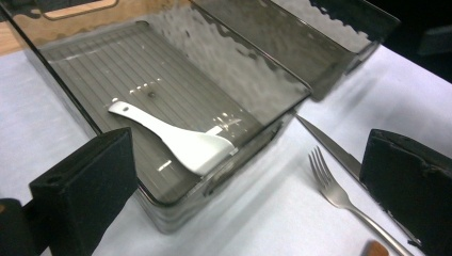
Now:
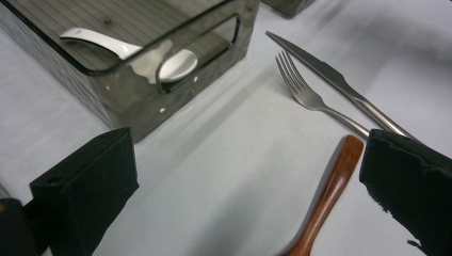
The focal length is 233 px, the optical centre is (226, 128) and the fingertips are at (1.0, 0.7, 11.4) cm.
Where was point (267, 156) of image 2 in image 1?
out of view
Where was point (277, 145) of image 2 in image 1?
[305, 246]
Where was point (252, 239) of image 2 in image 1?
out of view
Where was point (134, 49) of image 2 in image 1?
[179, 133]
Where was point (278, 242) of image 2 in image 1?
out of view
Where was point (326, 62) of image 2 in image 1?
[352, 154]
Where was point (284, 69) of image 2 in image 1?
[314, 164]
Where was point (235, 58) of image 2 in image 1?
[268, 146]
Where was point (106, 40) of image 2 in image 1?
[152, 120]
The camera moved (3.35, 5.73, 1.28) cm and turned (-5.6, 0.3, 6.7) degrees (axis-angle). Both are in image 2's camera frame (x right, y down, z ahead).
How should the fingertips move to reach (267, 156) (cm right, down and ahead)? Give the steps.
Same point in image 1: out of view, so can't triangulate
Depth by eye ≈ 18.3 cm
Right of the camera = (x - centre x) × depth / focal length = (267 - 226) × 18.3 / 233 = 3.2 cm
Down from the camera = (y - centre y) × depth / focal length = (156 - 128) × 18.3 / 233 = 2.2 cm
From the fingertips = (right, down, depth) - fingertips = (3.2, 2.2, 18.3) - (1.0, 0.7, 11.4) = (2.2, 1.5, 6.9) cm
Between the fingers? no
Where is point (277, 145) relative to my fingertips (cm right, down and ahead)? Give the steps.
Same point in image 1: (305, 246)
Lens distortion: small
Without the rotation = (305, 246) rotated by (5.6, -0.3, -6.7) degrees = (312, 209)
Disparity in y = 209 - 145 = 64 px
Pixels from centre = 209 - 128 = 81 px
Depth = (focal length × move down - pixels from centre × move ahead) / disparity = (233 × 5.73 - 81 × 1.28) / 64 = (1335.09 - 103.68) / 64 = 1231.41 / 64 = 19.2 cm
Right of the camera = (x - centre x) × depth / focal length = (277 - 226) × 19.2 / 233 = 4.2 cm
Down from the camera = (y - centre y) × depth / focal length = (145 - 128) × 19.2 / 233 = 1.4 cm
From the fingertips = (right, down, depth) - fingertips = (4.2, 1.4, 19.2) - (1.0, 0.7, 11.4) = (3.2, 0.7, 7.8) cm
Between the fingers? no
